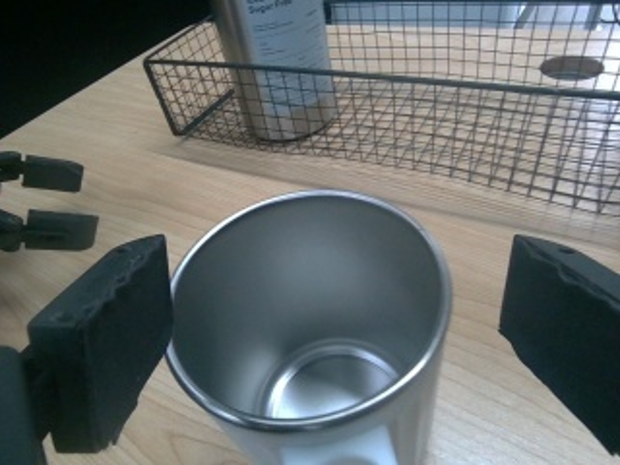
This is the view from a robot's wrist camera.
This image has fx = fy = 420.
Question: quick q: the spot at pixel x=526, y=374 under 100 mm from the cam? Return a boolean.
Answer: false

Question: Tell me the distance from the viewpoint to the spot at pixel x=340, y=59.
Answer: approx. 477 mm

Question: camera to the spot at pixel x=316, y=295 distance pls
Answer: approx. 182 mm

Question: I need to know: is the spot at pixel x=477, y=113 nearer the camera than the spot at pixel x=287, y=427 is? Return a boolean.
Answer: false

